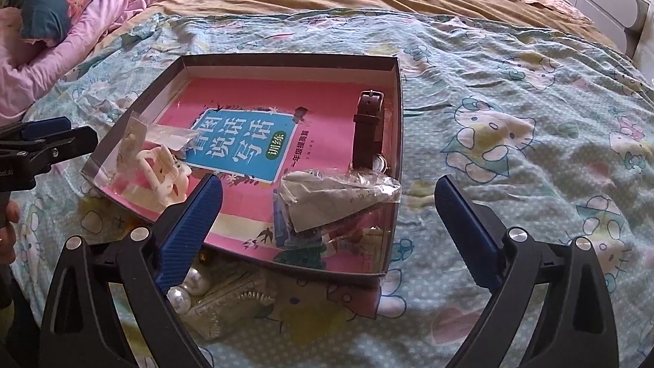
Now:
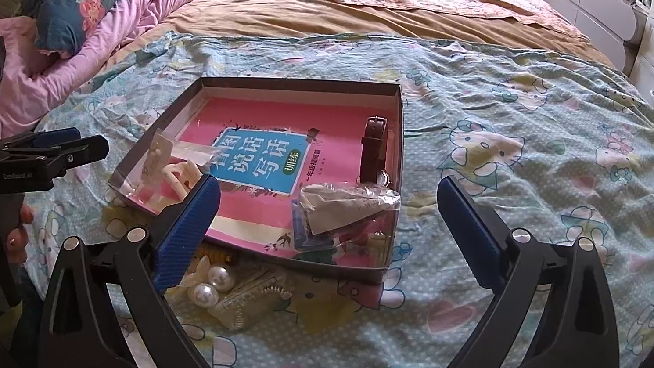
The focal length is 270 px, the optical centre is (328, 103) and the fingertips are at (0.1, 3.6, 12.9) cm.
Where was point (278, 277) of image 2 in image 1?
[257, 281]
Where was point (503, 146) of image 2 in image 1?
[513, 128]
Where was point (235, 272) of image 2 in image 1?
[210, 274]
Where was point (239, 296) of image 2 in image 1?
[213, 302]
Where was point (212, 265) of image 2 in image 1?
[191, 265]
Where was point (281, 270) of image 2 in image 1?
[261, 272]
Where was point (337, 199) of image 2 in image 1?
[325, 189]
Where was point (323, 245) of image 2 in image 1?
[309, 243]
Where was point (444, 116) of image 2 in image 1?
[447, 93]
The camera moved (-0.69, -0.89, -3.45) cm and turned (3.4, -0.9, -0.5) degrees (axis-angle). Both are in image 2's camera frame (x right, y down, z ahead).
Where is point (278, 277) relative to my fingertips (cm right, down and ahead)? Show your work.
Same point in image 1: (257, 281)
Lens distortion: large, but it has little effect on this depth
With the camera's turn undone = (257, 281) rotated by (-3.4, 0.9, 0.5) degrees = (257, 303)
Disparity in y = 303 - 277 = 26 px
Pixels from centre = 303 - 103 = 200 px
Depth = (focal length * move down - pixels from centre * move ahead) / disparity = (270 * (-0.89) - 200 * (-3.45)) / 26 = (-240.3 - (-690)) / 26 = 449.7 / 26 = 17.3 cm
Right of the camera ≈ -3.8 cm
Down from the camera ≈ 13.3 cm
From the fingertips = (right, down, depth) - fingertips = (-3.8, 13.3, 17.3) - (0.1, 3.6, 12.9) = (-3.9, 9.7, 4.4) cm
Between the fingers? no
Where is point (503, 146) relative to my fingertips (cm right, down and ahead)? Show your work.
Same point in image 1: (513, 128)
Lens distortion: too large to triangulate
Depth ≈ 25.5 cm
Right of the camera ≈ 19.8 cm
Down from the camera ≈ 4.9 cm
From the fingertips = (right, down, depth) - fingertips = (19.8, 4.9, 25.5) - (0.1, 3.6, 12.9) = (19.7, 1.3, 12.6) cm
Between the fingers? no
